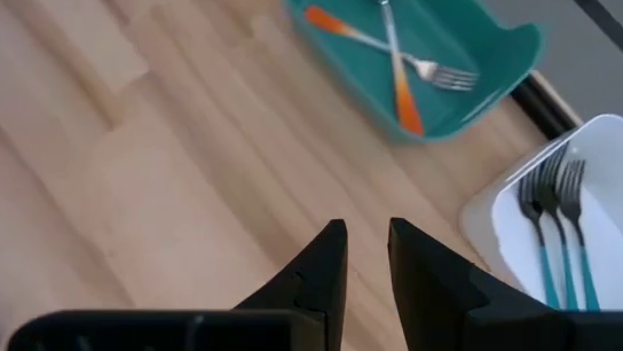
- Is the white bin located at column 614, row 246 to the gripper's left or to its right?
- Right, no doubt.
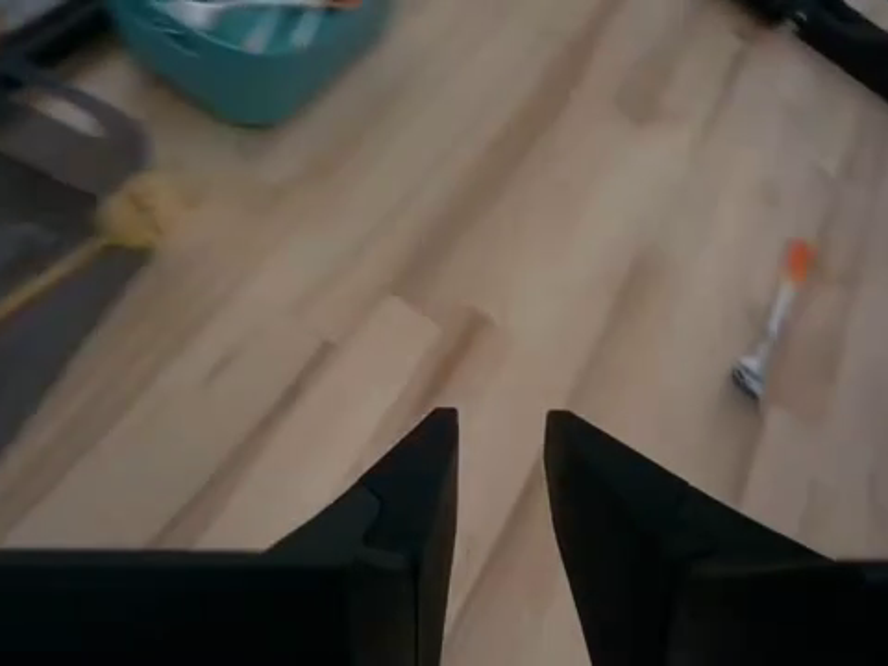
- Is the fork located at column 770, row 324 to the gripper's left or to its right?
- Right, no doubt.
